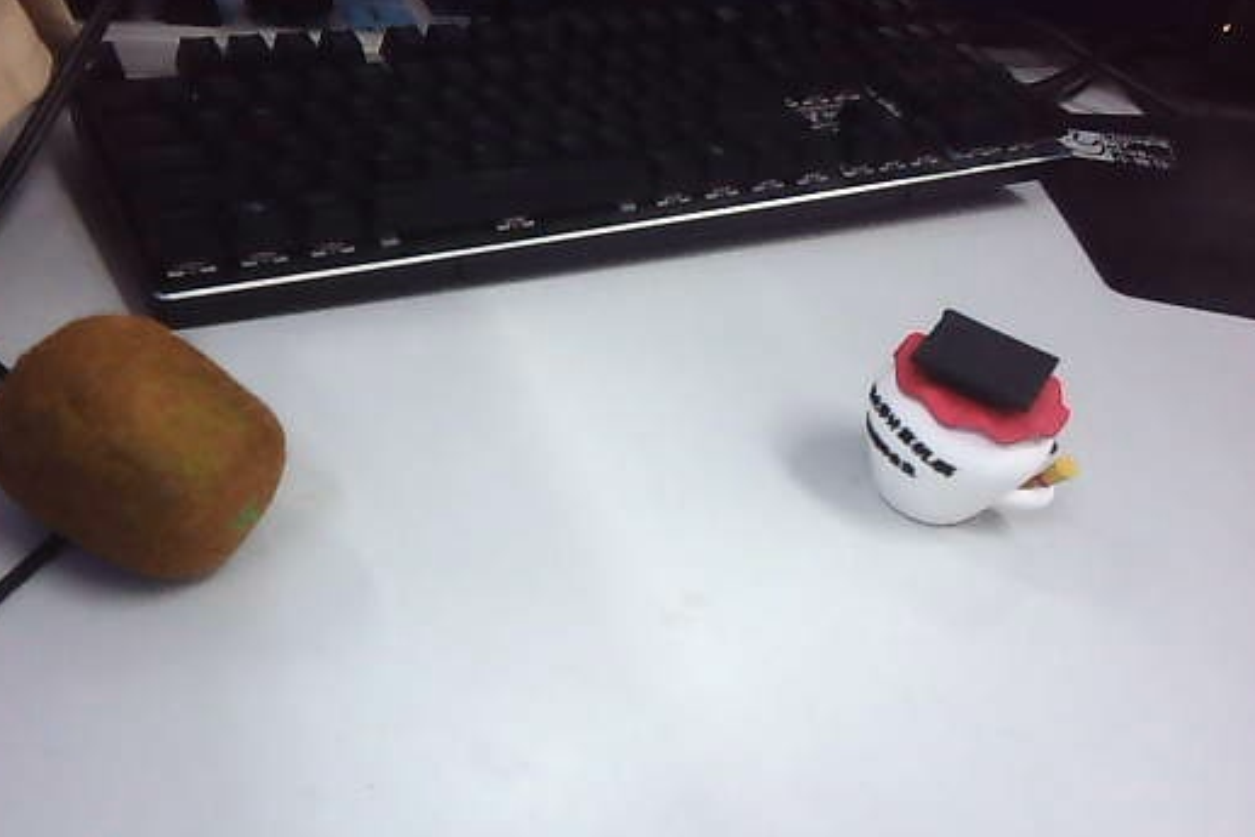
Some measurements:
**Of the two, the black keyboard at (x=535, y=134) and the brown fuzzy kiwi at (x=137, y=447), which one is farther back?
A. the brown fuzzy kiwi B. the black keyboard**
B

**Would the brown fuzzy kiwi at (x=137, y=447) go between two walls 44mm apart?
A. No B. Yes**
A

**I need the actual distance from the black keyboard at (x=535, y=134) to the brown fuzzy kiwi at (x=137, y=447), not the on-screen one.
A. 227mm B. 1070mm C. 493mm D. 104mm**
A

